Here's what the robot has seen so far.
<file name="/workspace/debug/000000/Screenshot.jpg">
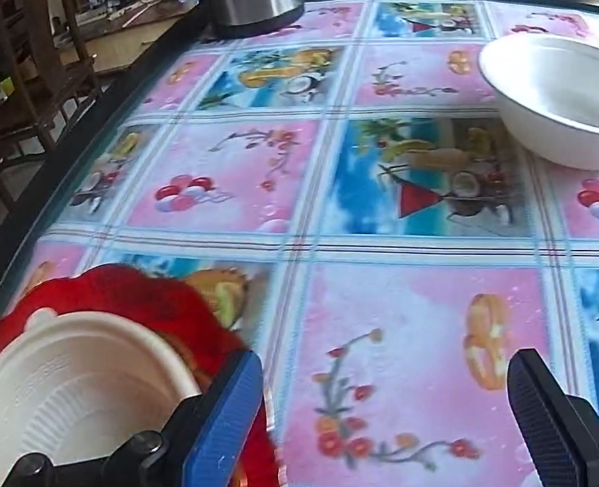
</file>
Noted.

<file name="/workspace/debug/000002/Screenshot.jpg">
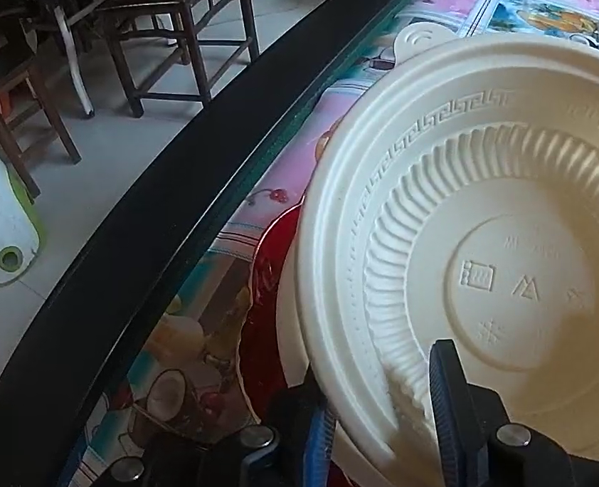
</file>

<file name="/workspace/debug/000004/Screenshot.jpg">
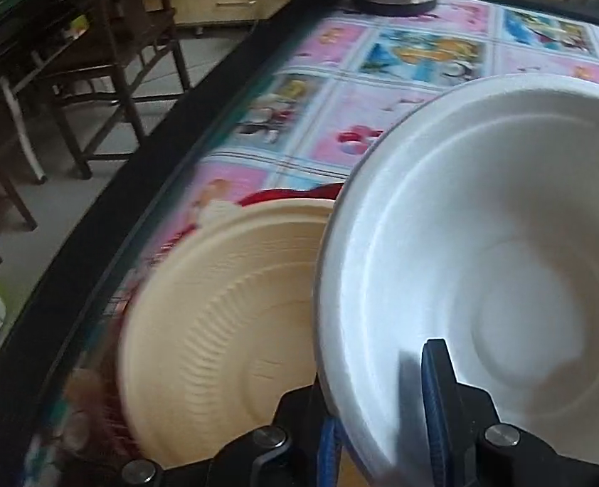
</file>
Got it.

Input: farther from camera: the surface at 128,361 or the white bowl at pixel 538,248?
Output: the surface at 128,361
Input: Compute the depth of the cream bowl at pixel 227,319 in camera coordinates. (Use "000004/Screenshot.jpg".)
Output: around 22.1cm
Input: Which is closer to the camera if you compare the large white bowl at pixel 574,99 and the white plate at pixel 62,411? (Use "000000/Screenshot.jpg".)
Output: the white plate
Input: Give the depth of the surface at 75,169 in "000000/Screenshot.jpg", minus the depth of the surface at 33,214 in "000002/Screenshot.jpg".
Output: -90.7cm
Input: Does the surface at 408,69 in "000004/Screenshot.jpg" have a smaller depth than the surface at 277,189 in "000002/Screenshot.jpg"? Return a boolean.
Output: false
